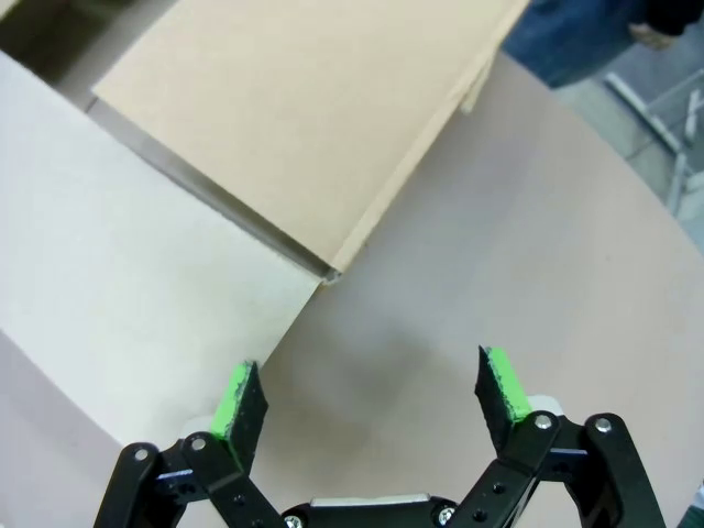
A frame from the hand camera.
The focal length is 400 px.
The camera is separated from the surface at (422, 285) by 26 cm.
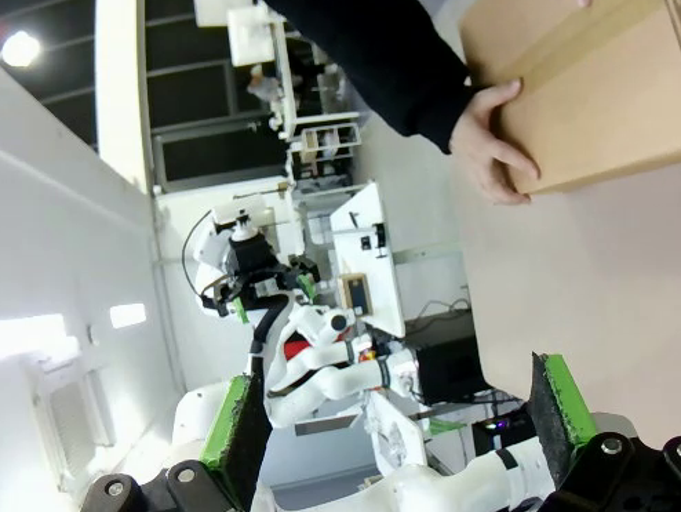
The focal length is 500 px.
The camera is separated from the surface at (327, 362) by 219 cm.
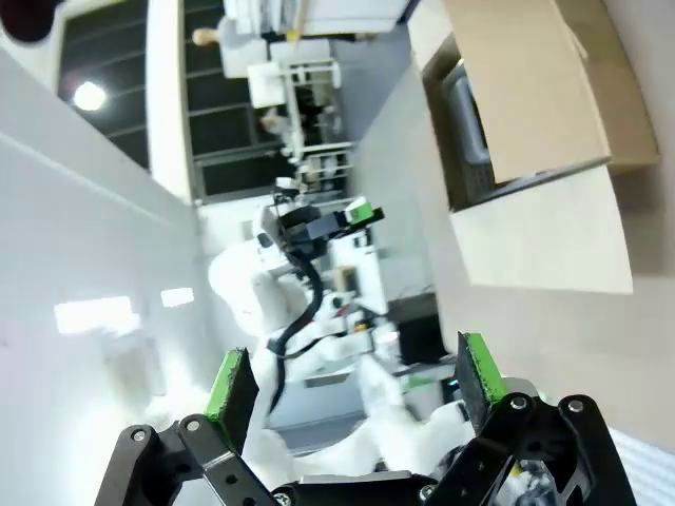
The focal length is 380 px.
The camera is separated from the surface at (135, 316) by 299 cm.
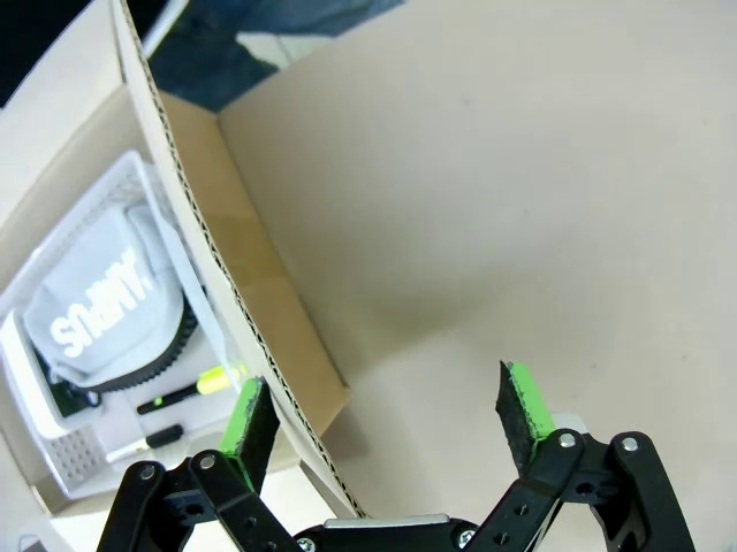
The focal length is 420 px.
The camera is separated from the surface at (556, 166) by 27 cm.
